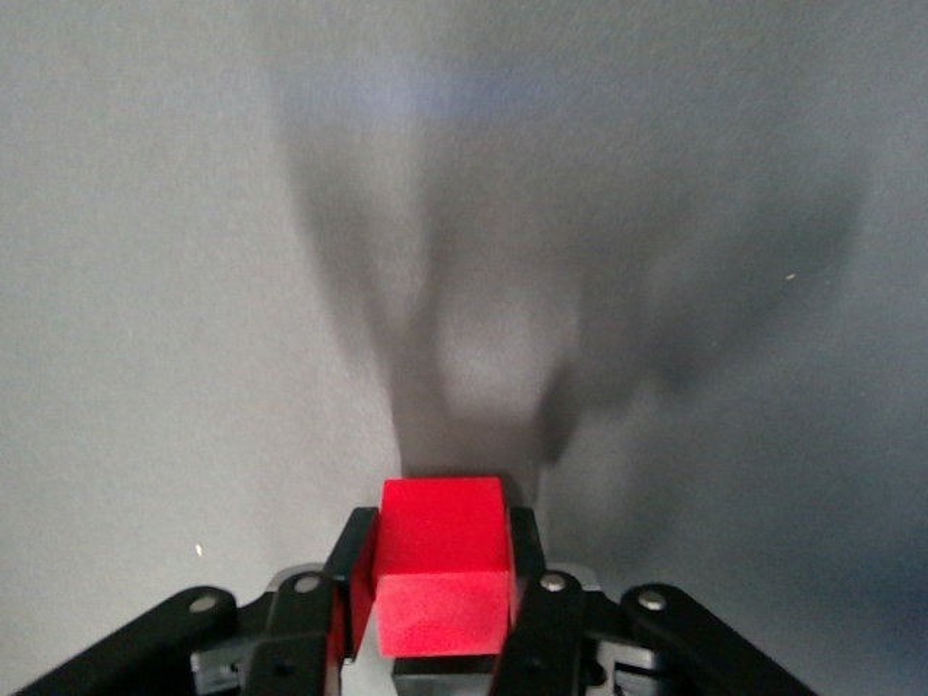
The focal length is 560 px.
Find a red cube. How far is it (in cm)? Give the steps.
Position in the image: (442, 540)
Edge pixels: (439, 478), (443, 654)
Apparent size = √((443 − 439)² + (654 − 478)²) = 176 px
Real size ≈ 4.4 cm
Depth = focal length × real size ÷ apparent size = 560 × 4.4 ÷ 176 = 14.0 cm
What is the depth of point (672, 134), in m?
0.13
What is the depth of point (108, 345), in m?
0.16
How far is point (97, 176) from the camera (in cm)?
13.9
